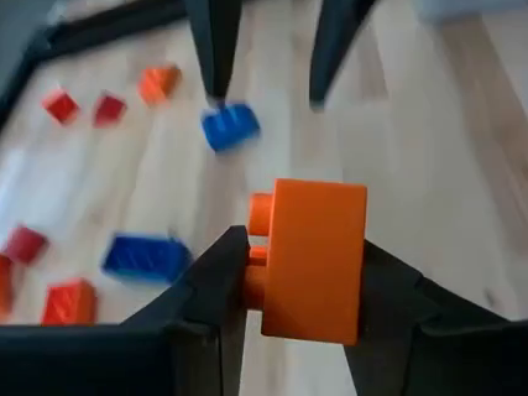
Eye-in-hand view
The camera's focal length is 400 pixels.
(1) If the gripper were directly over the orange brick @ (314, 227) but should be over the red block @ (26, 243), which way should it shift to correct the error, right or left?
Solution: left
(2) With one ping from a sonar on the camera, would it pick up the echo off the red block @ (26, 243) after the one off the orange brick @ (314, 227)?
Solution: yes
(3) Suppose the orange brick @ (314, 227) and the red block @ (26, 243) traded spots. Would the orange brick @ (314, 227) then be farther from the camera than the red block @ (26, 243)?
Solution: yes
